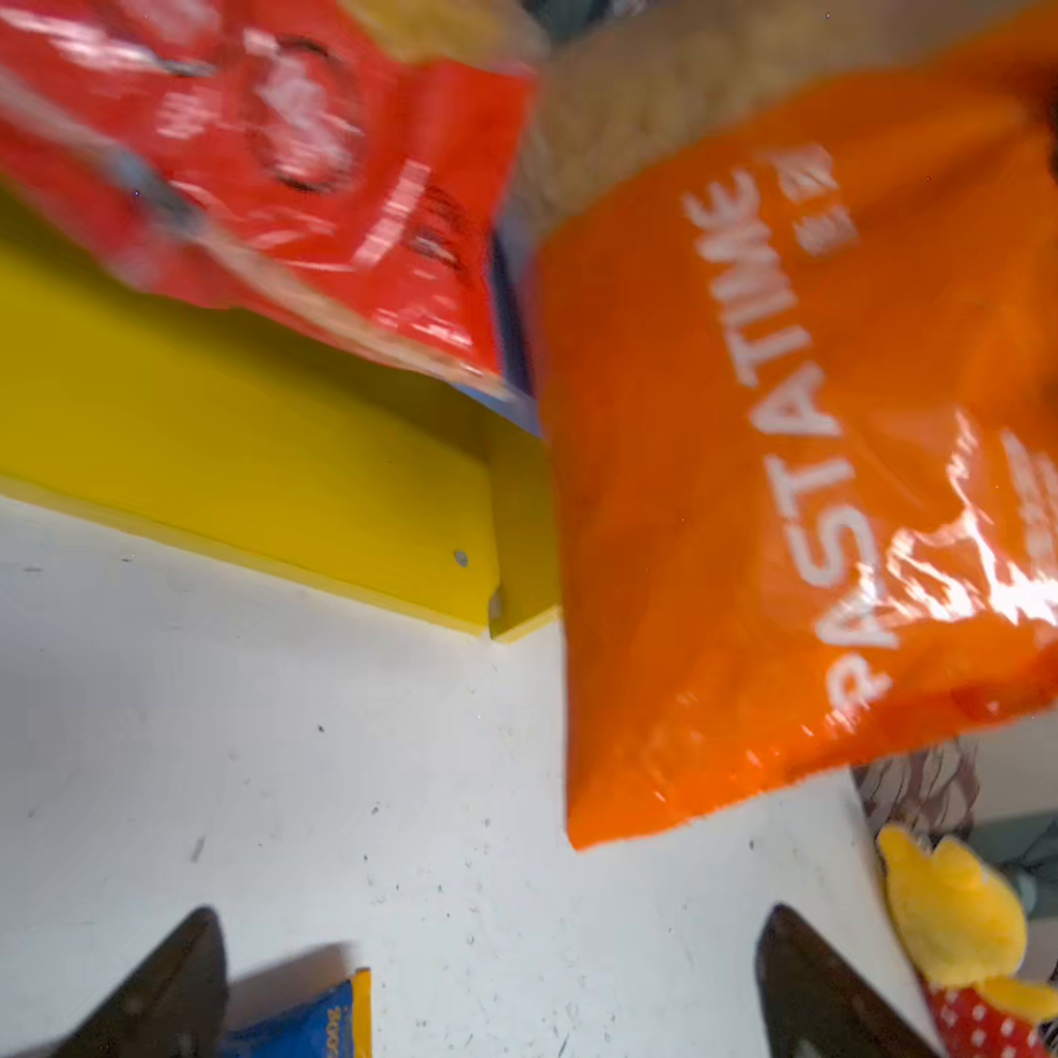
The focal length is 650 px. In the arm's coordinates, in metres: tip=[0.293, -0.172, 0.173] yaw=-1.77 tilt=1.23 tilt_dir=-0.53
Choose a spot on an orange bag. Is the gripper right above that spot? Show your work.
Orange bag: at (891, 512)
Spot straight below the gripper: (122, 1004)
Offset right in the picture ≈ 0.063 m
Offset up in the picture ≈ 0.075 m
Picture right, in the arm's axes = (cos(yaw), sin(yaw)) = (cos(-1.77), sin(-1.77)) = (-0.198, -0.980)
Picture up, in the arm's axes = (-sin(yaw), cos(yaw)) = (0.980, -0.198)
Move = offset right × picture right + offset up × picture up = 0.063 × (-0.198, -0.980) + 0.075 × (0.980, -0.198) = (0.061, -0.077) m
New position = tip + move = (0.293, -0.172) + (0.061, -0.077) = (0.354, -0.249) m
Distance to move = √(0.061² + (-0.077)²) = 0.098 m
Lined up (within 0.02 m)? 0.098 ≥ 0.02, so no
